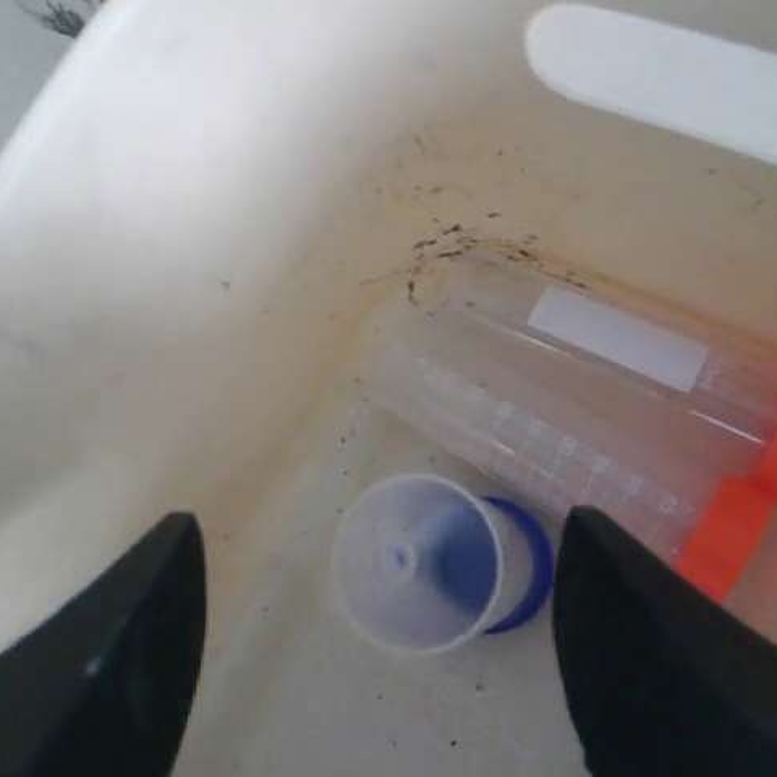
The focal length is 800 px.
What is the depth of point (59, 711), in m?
0.068
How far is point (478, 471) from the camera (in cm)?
23.2
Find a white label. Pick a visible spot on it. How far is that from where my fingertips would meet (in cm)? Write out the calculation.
Where the fingertips would meet: pixel (379, 566), depth ≈ 12.0 cm
White label: pixel (661, 355), depth ≈ 22.6 cm
Forward = object depth - fingertip depth = 22.6 - 12.0 = 10.6 cm
Right of the fingertips ≈ 7.9 cm
Down from the fingertips ≈ -3.2 cm
Total distance = √(forward² + right² + down²) = √(10.6² + 7.9² + (-3.2)²) = 13.6 cm
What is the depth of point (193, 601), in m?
0.116
